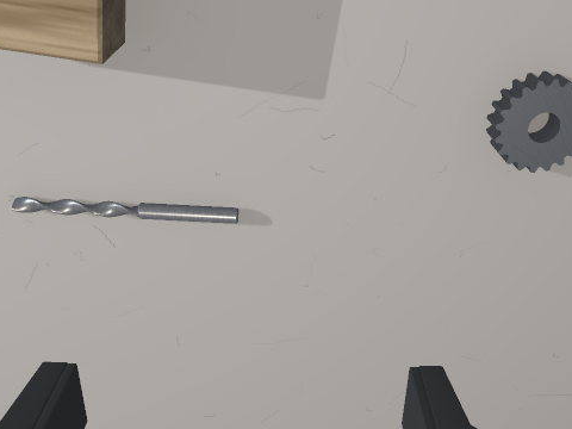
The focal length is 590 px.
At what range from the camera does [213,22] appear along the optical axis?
18.6 cm

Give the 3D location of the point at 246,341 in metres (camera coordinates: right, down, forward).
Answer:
(-0.017, 0.054, 0.250)

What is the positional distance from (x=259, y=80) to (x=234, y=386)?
0.458 feet

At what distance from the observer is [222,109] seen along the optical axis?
200mm

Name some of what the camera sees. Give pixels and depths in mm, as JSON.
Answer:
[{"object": "gear", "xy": [554, 131], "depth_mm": 196}]

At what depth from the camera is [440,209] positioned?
0.719ft

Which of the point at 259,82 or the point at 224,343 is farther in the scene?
the point at 224,343

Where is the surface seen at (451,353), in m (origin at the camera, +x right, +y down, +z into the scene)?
(0.072, 0.061, 0.254)

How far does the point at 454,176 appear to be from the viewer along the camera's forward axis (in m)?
0.213

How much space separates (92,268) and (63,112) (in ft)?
0.208

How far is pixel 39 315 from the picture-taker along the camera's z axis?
0.793ft

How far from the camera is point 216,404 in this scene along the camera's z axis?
0.878 feet

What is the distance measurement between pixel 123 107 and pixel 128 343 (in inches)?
4.10

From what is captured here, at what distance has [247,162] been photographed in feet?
0.687

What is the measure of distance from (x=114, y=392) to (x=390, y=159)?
160mm

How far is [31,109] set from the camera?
0.655 ft
